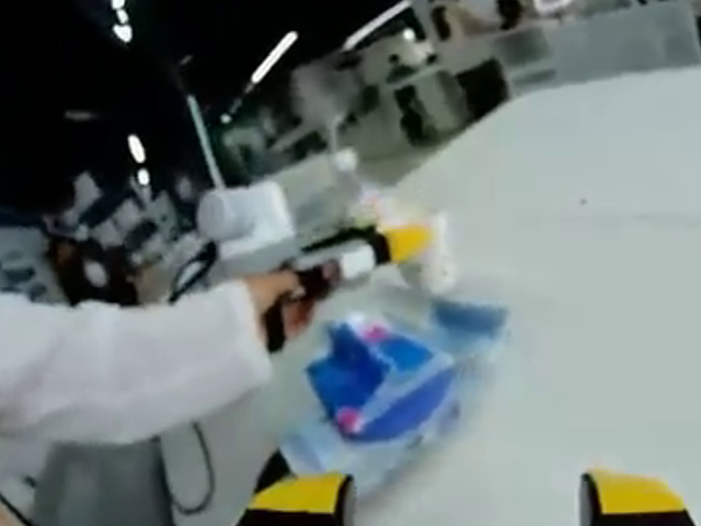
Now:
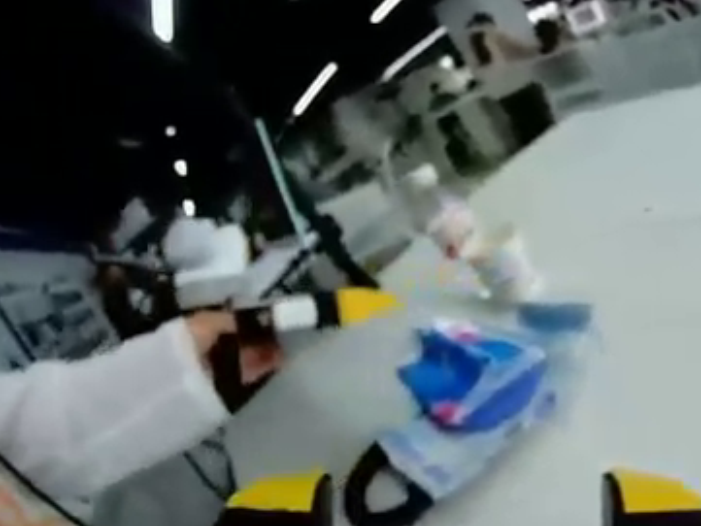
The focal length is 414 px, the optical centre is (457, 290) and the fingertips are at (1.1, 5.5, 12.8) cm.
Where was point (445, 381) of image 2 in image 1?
[349, 384]
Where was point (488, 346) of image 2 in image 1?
[393, 349]
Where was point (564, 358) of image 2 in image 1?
[473, 364]
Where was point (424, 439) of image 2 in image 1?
[325, 446]
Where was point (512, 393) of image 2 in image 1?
[415, 402]
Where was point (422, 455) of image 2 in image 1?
[322, 463]
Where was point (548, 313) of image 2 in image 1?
[462, 313]
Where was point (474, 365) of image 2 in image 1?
[376, 371]
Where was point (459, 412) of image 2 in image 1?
[359, 420]
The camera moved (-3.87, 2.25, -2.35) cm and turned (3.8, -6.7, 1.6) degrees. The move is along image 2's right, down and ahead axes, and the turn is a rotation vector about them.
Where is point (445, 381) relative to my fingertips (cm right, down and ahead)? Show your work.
In image 1: (349, 384)
Lens distortion: too large to triangulate
Depth ≈ 36.6 cm
Right of the camera ≈ -1.1 cm
Down from the camera ≈ 8.2 cm
From the fingertips = (right, down, depth) − fingertips = (-1.1, 8.2, 36.6) − (1.1, 5.5, 12.8) = (-2.2, 2.7, 23.8) cm
Between the fingers? no
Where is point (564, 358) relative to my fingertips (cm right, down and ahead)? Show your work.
In image 1: (473, 364)
Lens distortion: too large to triangulate
Depth ≈ 34.1 cm
Right of the camera ≈ 9.0 cm
Down from the camera ≈ 5.7 cm
From the fingertips = (right, down, depth) − fingertips = (9.0, 5.7, 34.1) − (1.1, 5.5, 12.8) = (7.9, 0.2, 21.3) cm
Between the fingers? no
